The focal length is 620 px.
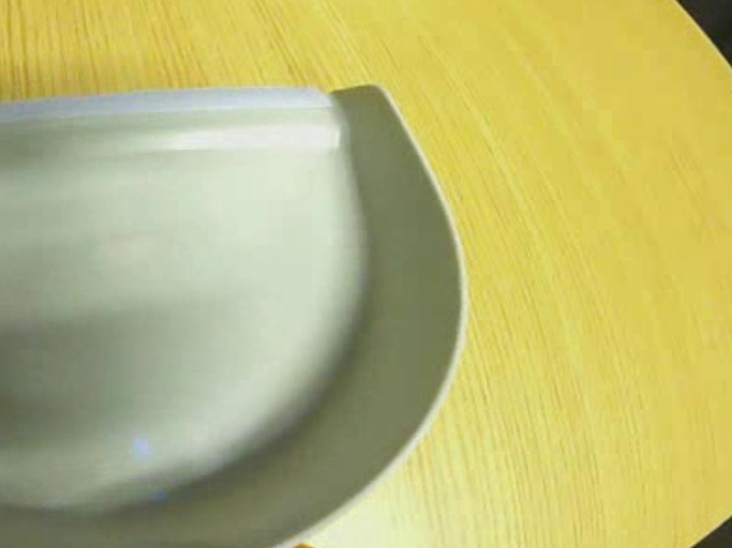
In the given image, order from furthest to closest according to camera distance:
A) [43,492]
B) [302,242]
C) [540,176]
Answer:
[540,176] → [302,242] → [43,492]

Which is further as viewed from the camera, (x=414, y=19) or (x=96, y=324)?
(x=414, y=19)

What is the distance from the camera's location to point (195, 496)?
13.9 centimetres

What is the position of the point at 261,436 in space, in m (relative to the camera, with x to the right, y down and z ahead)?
(-0.026, 0.050, 0.155)

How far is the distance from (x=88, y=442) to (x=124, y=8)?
0.19 metres

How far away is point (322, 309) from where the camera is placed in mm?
178

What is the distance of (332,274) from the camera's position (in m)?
0.18

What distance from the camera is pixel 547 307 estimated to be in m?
0.23

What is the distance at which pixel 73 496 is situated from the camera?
12.8 cm

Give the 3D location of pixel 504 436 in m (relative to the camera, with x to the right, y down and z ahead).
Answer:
(0.052, 0.060, 0.198)

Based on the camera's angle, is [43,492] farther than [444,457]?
No

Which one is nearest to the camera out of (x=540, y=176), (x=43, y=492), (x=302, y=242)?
(x=43, y=492)

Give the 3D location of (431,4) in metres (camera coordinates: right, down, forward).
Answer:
(0.046, -0.149, 0.277)

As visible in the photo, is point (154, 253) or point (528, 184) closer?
point (154, 253)

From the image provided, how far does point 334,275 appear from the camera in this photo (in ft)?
0.60

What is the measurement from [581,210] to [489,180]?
50mm

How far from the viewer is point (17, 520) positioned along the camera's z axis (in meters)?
0.11

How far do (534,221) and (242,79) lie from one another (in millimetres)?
130

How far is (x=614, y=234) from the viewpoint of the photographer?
0.26 metres

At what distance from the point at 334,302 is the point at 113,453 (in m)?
0.08

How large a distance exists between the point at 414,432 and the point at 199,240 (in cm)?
8.7

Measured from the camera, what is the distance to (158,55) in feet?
0.67

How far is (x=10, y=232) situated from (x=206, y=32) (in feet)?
0.41
